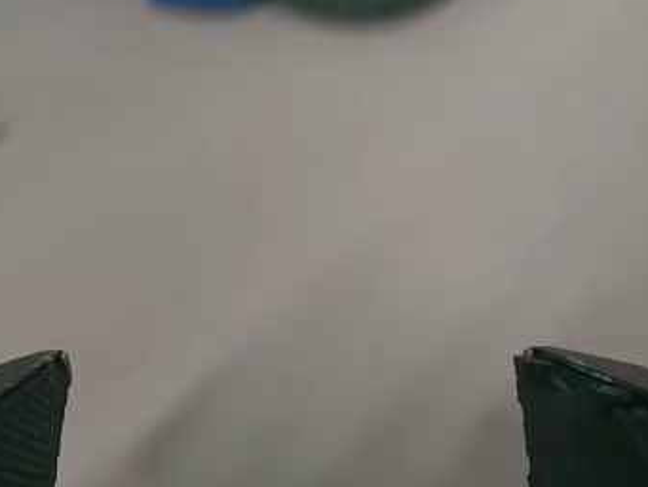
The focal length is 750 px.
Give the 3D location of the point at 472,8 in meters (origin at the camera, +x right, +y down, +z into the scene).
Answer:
(0.044, -0.071, 0.242)

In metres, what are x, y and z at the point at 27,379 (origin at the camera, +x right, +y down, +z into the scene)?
(-0.034, 0.015, 0.081)

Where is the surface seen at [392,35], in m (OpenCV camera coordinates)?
(0.020, -0.063, 0.238)

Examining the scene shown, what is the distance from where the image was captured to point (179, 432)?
14.7cm

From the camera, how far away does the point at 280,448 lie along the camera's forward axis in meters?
0.144

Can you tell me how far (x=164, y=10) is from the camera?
271 millimetres

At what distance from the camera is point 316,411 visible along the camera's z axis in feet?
0.490

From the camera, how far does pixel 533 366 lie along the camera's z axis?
0.322 ft

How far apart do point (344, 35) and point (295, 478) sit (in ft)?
0.494

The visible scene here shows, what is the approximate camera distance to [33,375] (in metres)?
0.083

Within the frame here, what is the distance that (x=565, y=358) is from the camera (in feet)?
0.302

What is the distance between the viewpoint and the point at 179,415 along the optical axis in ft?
0.493

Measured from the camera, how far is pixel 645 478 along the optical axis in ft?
0.234
